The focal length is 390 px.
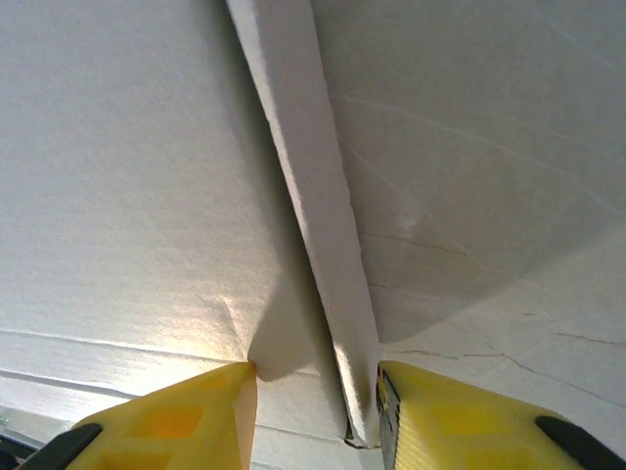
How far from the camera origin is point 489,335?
102mm

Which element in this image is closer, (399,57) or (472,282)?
(399,57)

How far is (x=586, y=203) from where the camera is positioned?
74mm

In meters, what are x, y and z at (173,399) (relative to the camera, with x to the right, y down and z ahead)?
(-0.026, 0.031, 0.072)

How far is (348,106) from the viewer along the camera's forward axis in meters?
0.078

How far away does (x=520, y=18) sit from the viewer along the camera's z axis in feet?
0.199

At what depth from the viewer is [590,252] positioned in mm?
80

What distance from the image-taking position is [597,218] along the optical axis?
75 mm

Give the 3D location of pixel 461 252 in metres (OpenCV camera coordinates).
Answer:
(0.036, 0.004, 0.090)

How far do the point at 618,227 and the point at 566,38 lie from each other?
1.52 inches

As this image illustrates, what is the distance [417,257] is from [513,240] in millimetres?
22

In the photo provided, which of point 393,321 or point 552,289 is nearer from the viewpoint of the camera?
point 552,289

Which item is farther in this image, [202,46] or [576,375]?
[576,375]

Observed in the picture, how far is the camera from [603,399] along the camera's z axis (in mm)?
102

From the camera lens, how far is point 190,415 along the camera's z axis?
71 millimetres

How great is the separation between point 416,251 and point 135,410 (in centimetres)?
6.8

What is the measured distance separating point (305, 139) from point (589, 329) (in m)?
0.081
